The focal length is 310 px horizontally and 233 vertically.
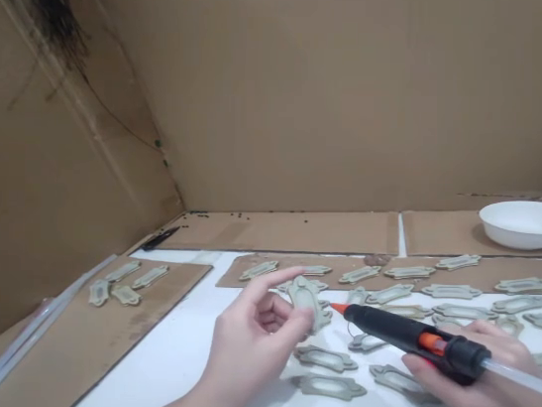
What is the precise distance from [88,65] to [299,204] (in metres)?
0.394

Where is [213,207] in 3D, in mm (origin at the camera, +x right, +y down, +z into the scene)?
(-120, 17, 706)

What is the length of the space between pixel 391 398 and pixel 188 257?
391 millimetres

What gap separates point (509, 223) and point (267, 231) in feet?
1.189

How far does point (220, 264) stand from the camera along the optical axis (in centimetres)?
46.6

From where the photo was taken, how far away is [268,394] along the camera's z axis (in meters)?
0.228

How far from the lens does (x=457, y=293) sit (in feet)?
1.020

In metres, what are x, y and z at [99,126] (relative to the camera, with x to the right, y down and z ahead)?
(-0.240, -0.135, 0.530)

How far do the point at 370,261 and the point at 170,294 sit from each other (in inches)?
10.76

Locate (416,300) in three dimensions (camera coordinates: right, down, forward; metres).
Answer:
(0.162, 0.141, 0.312)

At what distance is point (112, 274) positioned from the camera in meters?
0.462

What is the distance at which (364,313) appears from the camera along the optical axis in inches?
7.91

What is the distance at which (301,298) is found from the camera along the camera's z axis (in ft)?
0.757

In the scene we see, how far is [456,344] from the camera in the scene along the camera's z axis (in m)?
0.144

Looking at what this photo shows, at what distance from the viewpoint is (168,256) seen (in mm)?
522

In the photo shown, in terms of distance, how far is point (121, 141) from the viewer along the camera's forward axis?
56.4cm

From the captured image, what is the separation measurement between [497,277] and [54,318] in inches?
21.16
